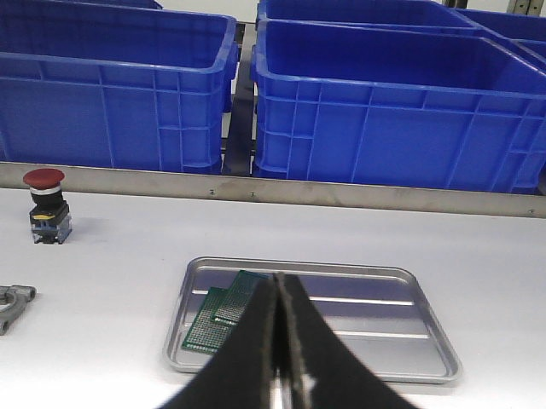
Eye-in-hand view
camera to pixel column 480, row 299 longer than camera to pixel column 467, row 166? Answer: no
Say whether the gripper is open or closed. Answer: It looks closed
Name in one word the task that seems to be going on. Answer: Sorting
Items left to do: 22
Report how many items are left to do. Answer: 22 items
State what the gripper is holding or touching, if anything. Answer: The blurred gripper doesn't appear to be holding anything, and no contact can be clearly seen.
Give me the range from the camera to pixel column 480, row 381. Answer in cm. Answer: 34.3 centimeters
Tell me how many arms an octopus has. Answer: An octopus has eight arms.
How far is the silver tray at column 375, row 345 from me, looking through this camera in cm? Answer: 36.6 centimeters
does the camera sit more than 19 centimeters from pixel column 337, row 344 Answer: no
